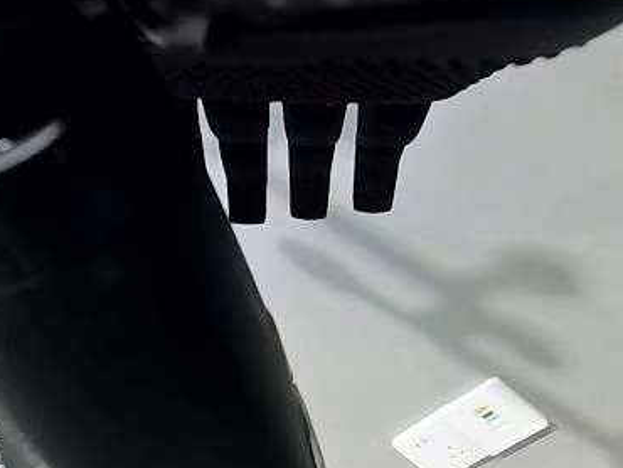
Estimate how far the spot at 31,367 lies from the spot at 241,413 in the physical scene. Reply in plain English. Measured in 3D, the distance from the spot at 241,413 to the spot at 31,367 is 0.032 m.
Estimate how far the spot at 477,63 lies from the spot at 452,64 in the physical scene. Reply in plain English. Measured in 3D, the distance from the spot at 452,64 to the spot at 477,63 is 0.004 m.
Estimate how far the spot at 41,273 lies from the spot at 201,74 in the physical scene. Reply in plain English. Measured in 3D, the distance from the spot at 201,74 to the spot at 41,273 is 0.035 m.
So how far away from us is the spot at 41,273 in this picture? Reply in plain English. In this image, the depth of the spot at 41,273 is roughly 0.063 m.
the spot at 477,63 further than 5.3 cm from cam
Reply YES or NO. YES
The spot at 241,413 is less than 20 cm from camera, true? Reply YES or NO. YES
